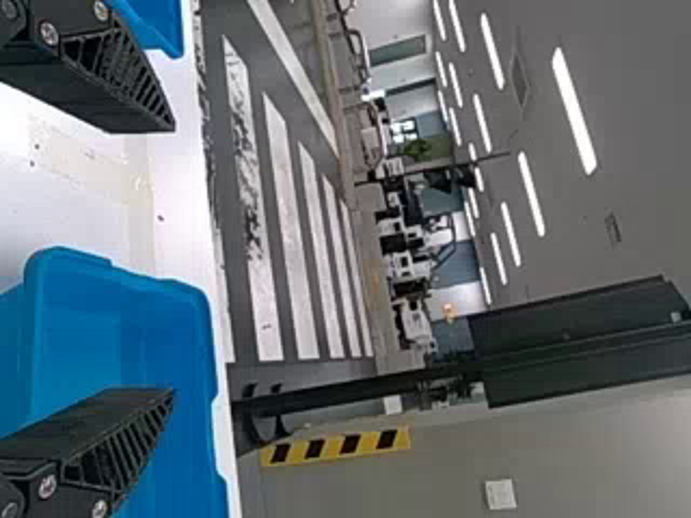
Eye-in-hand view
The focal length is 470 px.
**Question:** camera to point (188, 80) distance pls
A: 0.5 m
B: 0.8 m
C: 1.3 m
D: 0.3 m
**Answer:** B

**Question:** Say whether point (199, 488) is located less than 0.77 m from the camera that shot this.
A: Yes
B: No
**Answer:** A

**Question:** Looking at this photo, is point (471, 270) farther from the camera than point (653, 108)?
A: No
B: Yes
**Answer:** B

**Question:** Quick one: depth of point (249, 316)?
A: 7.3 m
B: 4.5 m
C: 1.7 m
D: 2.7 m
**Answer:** D

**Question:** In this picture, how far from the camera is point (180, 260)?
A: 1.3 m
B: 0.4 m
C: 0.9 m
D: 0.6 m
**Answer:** D

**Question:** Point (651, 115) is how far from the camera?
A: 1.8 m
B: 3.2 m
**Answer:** B

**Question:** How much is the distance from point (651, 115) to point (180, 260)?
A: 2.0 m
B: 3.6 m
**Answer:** B

